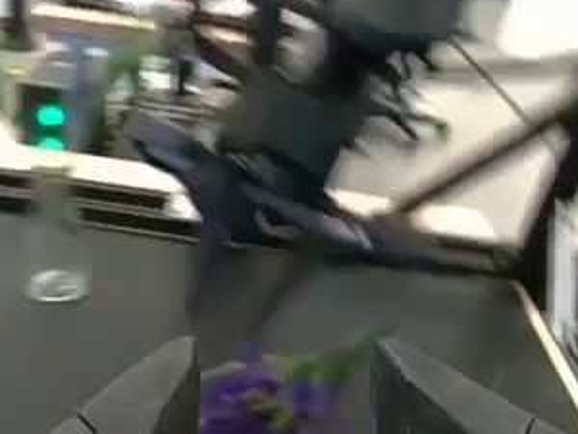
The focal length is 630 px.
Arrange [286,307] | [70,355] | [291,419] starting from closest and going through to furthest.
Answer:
[291,419] < [70,355] < [286,307]

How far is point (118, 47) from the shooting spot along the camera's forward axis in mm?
1655

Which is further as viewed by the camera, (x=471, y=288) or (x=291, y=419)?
(x=471, y=288)

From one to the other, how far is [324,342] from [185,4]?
4.502 ft

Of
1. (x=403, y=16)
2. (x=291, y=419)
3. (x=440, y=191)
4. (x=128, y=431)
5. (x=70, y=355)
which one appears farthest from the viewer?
(x=440, y=191)

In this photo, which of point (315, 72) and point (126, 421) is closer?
point (126, 421)

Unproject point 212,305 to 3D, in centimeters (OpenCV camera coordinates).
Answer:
(-7.9, 9.1, 63.2)

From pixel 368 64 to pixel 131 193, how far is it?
19.38 inches

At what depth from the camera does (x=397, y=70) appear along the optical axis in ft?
1.167

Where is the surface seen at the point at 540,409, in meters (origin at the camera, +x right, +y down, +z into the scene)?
(0.232, 0.180, 0.589)

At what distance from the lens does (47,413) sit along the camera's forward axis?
1.549ft

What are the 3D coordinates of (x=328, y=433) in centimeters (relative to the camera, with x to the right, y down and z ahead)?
(3.2, 17.9, 51.1)

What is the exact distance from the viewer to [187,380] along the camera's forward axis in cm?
8.6

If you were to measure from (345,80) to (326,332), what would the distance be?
32.2 centimetres

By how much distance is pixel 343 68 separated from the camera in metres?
0.367

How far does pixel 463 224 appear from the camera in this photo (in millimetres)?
853

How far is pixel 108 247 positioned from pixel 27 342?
6.86 inches

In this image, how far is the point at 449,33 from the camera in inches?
12.93

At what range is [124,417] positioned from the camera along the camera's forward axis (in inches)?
2.81

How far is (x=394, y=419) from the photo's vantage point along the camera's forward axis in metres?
0.092

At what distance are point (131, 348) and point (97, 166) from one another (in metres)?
0.363

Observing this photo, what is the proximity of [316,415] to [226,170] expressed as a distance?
262mm
